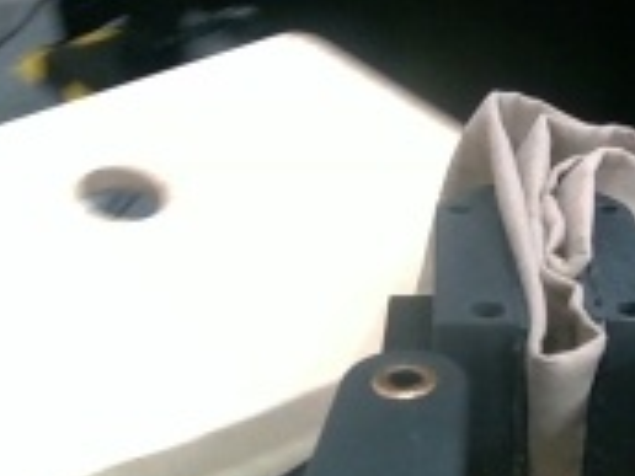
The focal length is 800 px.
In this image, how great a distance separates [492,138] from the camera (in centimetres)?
11.3

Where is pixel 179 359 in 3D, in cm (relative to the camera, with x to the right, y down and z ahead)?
(-6.3, 5.7, 39.7)

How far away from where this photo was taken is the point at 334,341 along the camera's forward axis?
1.396ft

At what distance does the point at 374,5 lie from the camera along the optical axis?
151.9 cm

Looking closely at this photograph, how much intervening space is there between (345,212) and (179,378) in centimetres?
16.4

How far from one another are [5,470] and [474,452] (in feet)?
0.990

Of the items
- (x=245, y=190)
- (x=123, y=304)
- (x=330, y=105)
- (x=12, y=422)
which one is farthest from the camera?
(x=330, y=105)

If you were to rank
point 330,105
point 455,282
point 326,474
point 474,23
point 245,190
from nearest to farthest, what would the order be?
point 326,474, point 455,282, point 245,190, point 330,105, point 474,23

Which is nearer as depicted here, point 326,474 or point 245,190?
point 326,474

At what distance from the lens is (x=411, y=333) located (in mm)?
90

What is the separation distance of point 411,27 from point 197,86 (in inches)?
38.27

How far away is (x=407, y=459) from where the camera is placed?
62 millimetres

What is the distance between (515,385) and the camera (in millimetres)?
80

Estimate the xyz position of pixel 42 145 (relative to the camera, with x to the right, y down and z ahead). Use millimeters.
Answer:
(-155, -54, 490)

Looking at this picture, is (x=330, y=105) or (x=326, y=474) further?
(x=330, y=105)

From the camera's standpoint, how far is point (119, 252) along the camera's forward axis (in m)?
0.440

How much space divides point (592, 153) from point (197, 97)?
1.524 feet

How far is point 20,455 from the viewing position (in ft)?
1.137

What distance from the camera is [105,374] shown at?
0.382 m

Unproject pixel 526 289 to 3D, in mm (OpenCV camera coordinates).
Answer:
(23, 6, 87)

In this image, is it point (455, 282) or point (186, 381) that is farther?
point (186, 381)

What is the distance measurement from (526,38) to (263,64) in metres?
0.798

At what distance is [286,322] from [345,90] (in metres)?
0.249
